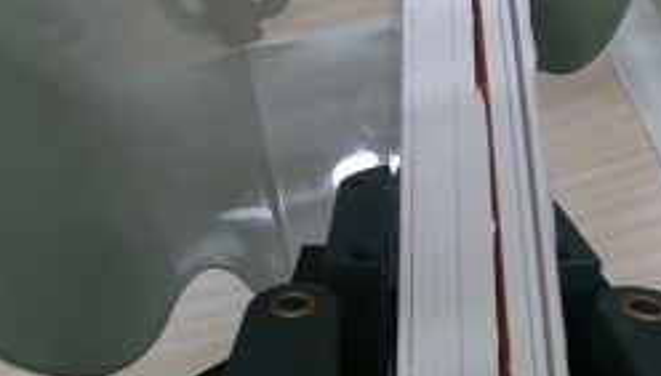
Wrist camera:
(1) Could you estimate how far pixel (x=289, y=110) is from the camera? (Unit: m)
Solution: Around 0.216 m.
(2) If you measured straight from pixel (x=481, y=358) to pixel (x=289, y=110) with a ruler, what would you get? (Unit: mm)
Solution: Just about 162 mm.
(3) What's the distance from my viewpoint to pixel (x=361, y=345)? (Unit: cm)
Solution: About 7.9 cm.
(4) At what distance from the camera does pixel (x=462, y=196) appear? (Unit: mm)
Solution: Close to 76 mm.
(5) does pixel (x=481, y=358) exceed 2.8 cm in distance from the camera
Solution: Yep
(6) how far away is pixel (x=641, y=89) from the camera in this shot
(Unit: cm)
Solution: It's roughly 20.4 cm from the lens.
